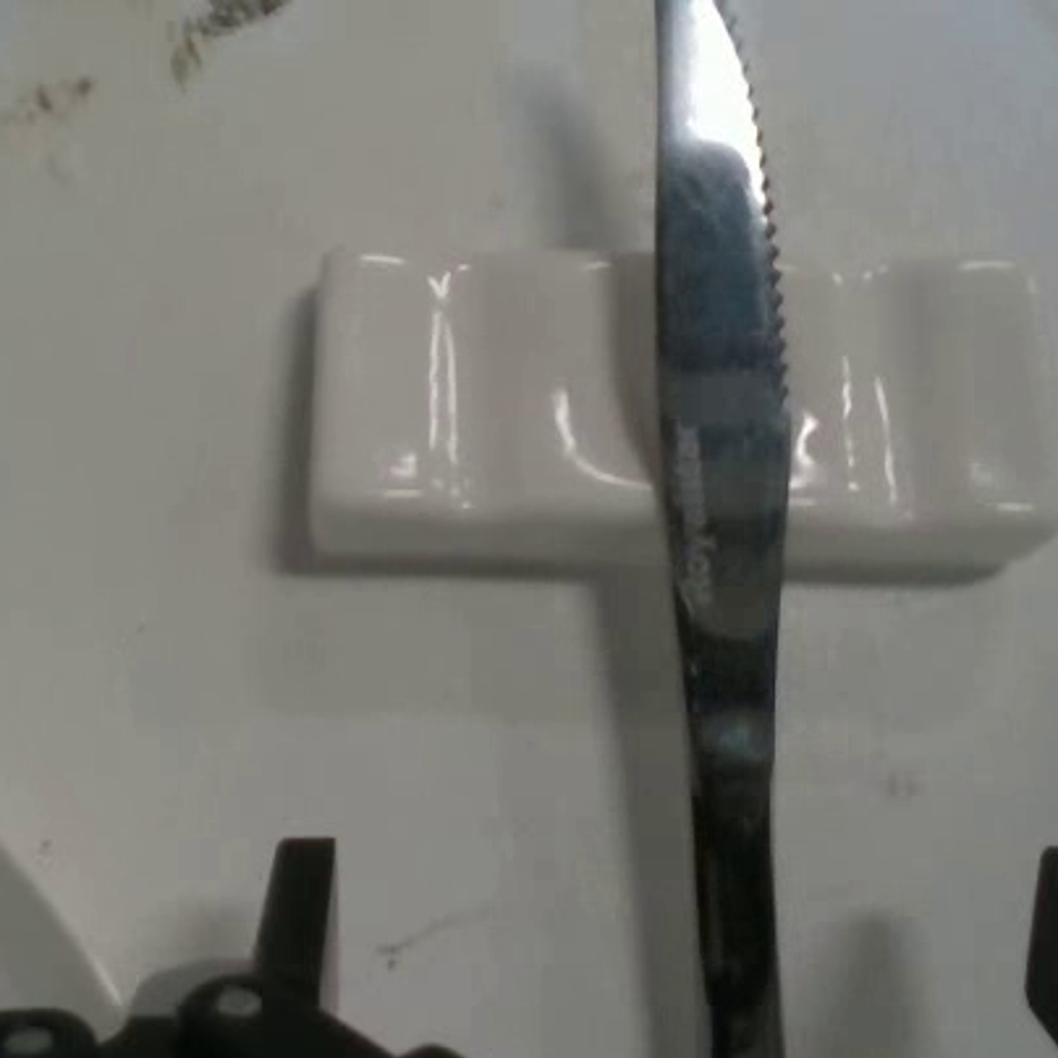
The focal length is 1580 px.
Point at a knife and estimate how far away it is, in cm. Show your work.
Pixel: (716, 260)
Endpoints: (675, 570), (782, 565)
Size in pixels = √((782 − 675)² + (570 − 565)²) = 107 px
Real size ≈ 1.4 cm
Depth = focal length × real size / size in pixels = 1580 × 1.4 / 107 = 20.7 cm
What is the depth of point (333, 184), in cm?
24.2
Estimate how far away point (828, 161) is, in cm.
24.6
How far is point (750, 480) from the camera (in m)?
0.21
